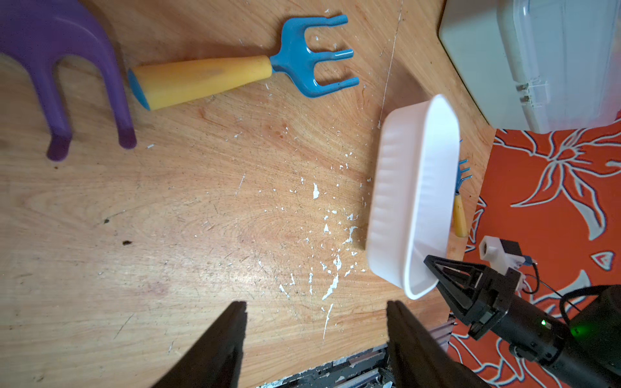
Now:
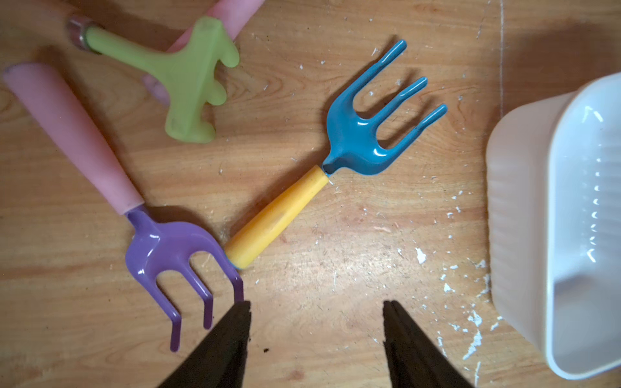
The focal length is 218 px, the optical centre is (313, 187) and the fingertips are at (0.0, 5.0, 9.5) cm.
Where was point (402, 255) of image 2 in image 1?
[303, 185]
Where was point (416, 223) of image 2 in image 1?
[319, 162]
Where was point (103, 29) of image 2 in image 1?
out of view
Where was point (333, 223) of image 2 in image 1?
[257, 125]
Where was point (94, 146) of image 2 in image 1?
out of view
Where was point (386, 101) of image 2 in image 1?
[325, 50]
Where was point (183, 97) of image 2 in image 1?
out of view
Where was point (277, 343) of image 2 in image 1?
[146, 238]
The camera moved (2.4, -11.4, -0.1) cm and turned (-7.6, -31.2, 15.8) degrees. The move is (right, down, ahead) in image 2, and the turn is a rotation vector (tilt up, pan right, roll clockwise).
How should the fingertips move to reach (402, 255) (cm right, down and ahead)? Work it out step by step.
Match in image 1: (303, 185)
Lens distortion: small
Without the rotation = (303, 185) rotated by (7.6, 31.2, -15.8) degrees = (426, 138)
Disparity in y = 138 - 255 = -117 px
Pixels from centre = 138 - 187 = -49 px
Depth = (focal length × move down - pixels from centre × move ahead) / disparity = (218 × (-11.4) - (-49) × (-0.1)) / (-117) = (-2485.2 - 4.9) / (-117) = -2490.1 / (-117) = 21.3 cm
Right of the camera ≈ 8.6 cm
Down from the camera ≈ 6.2 cm
From the fingertips = (right, down, depth) - fingertips = (8.6, 6.2, 21.3) - (0.0, 5.0, 9.5) = (8.6, 1.2, 11.8) cm
Between the fingers? no
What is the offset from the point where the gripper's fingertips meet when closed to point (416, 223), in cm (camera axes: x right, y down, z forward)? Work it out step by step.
Match in image 1: (319, 162)
Lens distortion: small
Without the rotation = (319, 162) rotated by (7.6, 31.2, -15.8) degrees = (440, 105)
Disparity in y = 105 - 223 = -118 px
Pixels from centre = 105 - 187 = -82 px
Depth = (focal length × move down - pixels from centre × move ahead) / disparity = (218 × (-11.4) - (-82) × (-0.1)) / (-118) = (-2485.2 - 8.2) / (-118) = -2493.4 / (-118) = 21.1 cm
Right of the camera ≈ 10.0 cm
Down from the camera ≈ 3.3 cm
From the fingertips = (right, down, depth) - fingertips = (10.0, 3.3, 21.1) - (0.0, 5.0, 9.5) = (10.0, -1.7, 11.6) cm
Between the fingers? no
